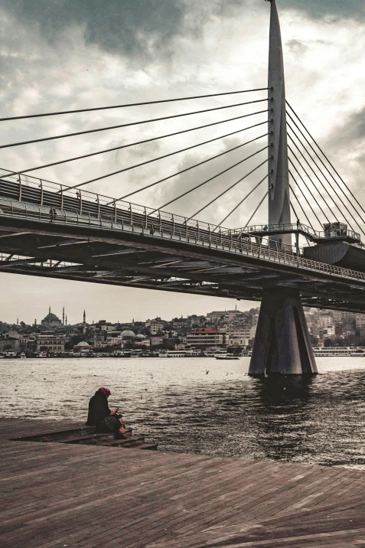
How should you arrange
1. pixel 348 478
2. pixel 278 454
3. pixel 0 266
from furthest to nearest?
1. pixel 0 266
2. pixel 278 454
3. pixel 348 478

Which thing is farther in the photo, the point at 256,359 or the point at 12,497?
the point at 256,359

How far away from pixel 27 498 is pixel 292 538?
3.93 metres

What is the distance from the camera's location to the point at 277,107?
69.5 meters

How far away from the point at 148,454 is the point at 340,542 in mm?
6390

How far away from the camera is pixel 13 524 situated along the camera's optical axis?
7.21m

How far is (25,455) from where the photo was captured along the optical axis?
39.2 feet

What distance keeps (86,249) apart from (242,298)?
132 feet

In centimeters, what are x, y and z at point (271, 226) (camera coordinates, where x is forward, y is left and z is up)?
(6543, -1005, 542)

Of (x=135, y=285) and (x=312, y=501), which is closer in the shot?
(x=312, y=501)

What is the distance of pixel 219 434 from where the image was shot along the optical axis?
2607 cm

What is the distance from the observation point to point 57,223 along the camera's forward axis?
106 ft

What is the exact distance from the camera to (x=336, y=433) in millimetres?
26598

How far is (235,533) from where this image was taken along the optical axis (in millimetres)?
6901

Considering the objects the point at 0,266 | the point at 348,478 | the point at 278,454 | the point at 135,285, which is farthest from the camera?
the point at 135,285

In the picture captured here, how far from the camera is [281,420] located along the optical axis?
31.4m

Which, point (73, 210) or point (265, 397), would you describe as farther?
point (265, 397)

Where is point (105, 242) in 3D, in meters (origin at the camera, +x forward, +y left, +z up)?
(36.84, 4.86, 2.02)

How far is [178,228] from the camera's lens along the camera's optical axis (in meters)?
43.6

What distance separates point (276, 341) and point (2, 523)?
208 ft

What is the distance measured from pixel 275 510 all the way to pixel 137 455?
488 cm

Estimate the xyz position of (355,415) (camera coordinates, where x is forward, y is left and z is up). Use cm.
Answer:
(3377, -1009, -828)

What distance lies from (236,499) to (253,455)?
41.1 feet
